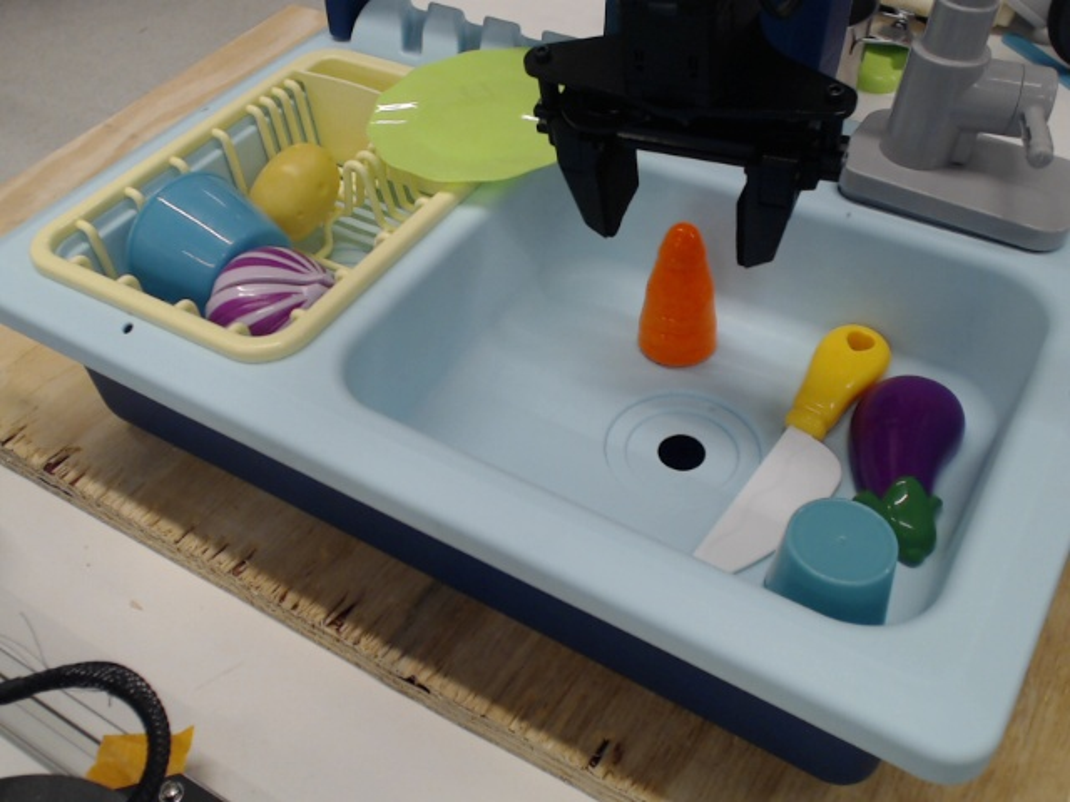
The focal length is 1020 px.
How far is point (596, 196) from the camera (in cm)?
34.2
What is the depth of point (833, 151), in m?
0.297
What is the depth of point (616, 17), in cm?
27.6
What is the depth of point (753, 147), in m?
0.306
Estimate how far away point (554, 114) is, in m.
0.324
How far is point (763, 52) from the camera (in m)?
0.299
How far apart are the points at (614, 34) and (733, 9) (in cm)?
3.6
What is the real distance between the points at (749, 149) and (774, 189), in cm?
1.5
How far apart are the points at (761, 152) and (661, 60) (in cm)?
4.3
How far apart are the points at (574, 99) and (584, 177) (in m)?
0.026
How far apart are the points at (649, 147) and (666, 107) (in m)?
0.030
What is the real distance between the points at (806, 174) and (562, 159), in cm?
7.8
